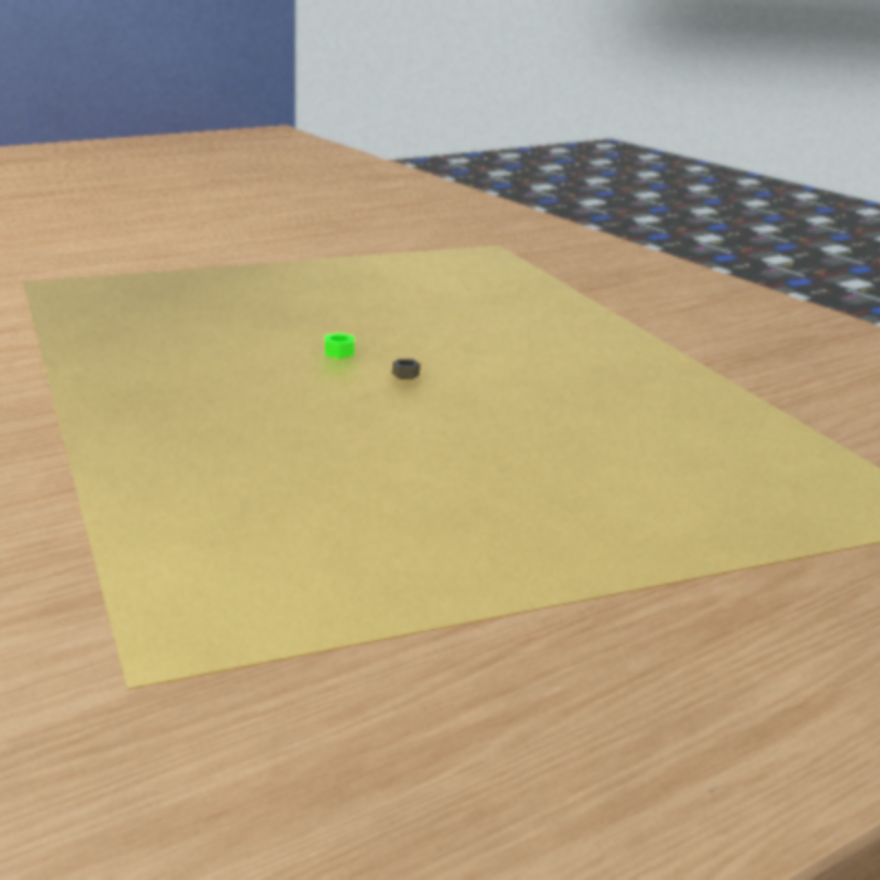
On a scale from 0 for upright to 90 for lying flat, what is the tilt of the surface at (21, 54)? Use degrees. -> Approx. 0°.
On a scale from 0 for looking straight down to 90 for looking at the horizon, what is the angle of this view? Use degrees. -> Approx. 65°.
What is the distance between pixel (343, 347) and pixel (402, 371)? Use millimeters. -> Approx. 42 millimeters.
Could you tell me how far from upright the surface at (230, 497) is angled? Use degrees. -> Approx. 90°.
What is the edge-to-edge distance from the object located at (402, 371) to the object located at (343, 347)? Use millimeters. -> Approx. 30 millimeters.
